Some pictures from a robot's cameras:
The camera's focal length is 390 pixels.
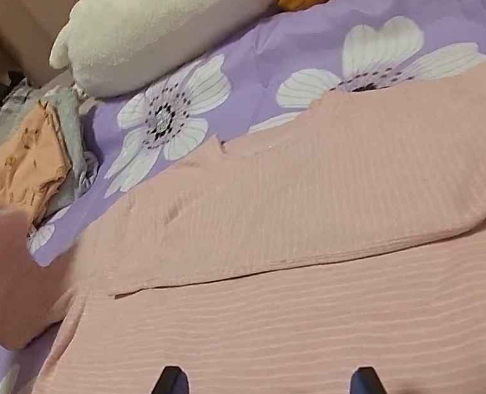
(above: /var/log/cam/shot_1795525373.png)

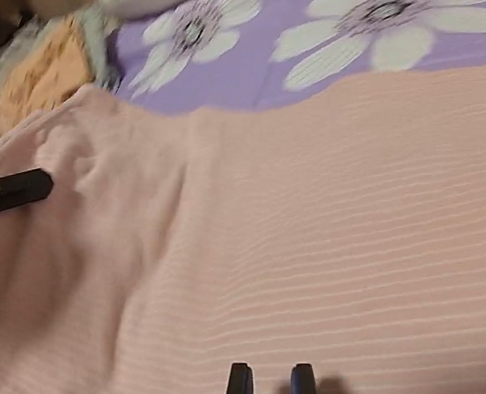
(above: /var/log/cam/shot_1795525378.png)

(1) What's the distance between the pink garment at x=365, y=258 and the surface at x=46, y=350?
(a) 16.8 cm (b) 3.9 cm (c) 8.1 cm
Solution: (a)
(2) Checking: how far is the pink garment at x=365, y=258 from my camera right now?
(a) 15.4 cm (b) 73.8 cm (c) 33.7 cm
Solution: (a)
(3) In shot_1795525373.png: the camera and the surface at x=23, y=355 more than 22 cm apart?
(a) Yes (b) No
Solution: (a)
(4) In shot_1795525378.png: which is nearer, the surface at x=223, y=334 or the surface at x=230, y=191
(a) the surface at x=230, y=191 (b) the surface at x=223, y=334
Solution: (b)
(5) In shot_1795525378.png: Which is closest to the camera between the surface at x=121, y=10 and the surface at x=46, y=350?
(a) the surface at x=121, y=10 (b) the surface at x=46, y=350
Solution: (b)
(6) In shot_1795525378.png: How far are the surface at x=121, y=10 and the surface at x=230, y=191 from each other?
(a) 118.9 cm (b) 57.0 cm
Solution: (b)
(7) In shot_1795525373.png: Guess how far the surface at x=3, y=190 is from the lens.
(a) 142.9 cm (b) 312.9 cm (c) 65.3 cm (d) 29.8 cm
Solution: (c)
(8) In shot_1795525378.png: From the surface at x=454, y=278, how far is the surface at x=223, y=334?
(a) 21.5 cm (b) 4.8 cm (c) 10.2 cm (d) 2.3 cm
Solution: (c)
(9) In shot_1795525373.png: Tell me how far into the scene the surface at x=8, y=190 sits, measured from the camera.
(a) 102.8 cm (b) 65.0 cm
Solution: (b)
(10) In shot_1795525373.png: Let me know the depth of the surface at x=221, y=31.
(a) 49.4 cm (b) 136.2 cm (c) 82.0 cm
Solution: (a)
